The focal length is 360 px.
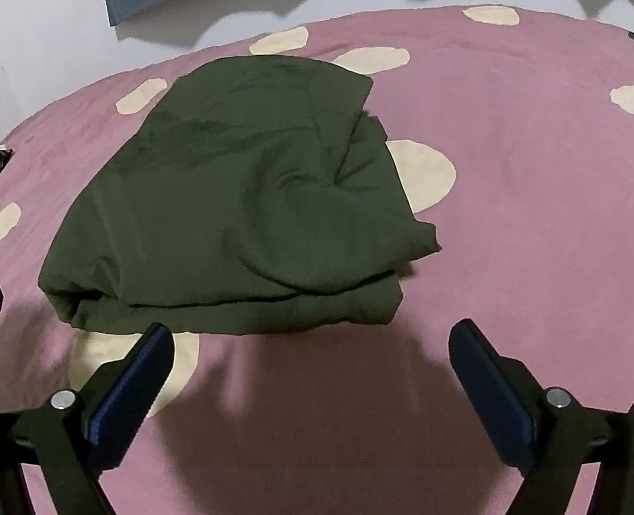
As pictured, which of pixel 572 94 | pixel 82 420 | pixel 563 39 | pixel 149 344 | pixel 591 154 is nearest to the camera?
pixel 82 420

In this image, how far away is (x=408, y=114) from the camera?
0.247 metres

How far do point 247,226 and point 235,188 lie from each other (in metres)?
0.040

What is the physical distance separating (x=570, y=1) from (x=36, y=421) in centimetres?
87.8

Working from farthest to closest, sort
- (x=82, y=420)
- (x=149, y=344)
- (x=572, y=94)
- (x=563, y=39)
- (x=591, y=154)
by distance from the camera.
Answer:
1. (x=563, y=39)
2. (x=572, y=94)
3. (x=591, y=154)
4. (x=149, y=344)
5. (x=82, y=420)

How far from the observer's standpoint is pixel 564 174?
0.178m

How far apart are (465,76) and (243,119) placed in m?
0.196

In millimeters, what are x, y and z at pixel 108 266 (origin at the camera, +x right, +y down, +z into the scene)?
(-129, 8, 196)

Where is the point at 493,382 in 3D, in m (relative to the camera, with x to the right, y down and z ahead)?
(0.045, 0.033, 0.080)

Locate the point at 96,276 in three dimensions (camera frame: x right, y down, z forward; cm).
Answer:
(-13.6, 1.4, 19.2)

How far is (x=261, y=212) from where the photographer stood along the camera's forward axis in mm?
188

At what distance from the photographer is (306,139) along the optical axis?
0.766 feet

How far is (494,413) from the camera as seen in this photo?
0.078m

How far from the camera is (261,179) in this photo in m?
0.208

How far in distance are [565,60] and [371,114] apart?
0.234 m

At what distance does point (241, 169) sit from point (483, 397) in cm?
18.9

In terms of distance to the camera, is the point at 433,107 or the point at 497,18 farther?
the point at 497,18

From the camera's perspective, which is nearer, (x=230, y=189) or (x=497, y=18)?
(x=230, y=189)

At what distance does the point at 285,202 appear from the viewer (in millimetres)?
188

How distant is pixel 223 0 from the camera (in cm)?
58.3

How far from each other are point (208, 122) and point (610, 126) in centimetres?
33.0

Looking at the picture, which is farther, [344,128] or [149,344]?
[344,128]

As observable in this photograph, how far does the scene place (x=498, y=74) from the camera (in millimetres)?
261
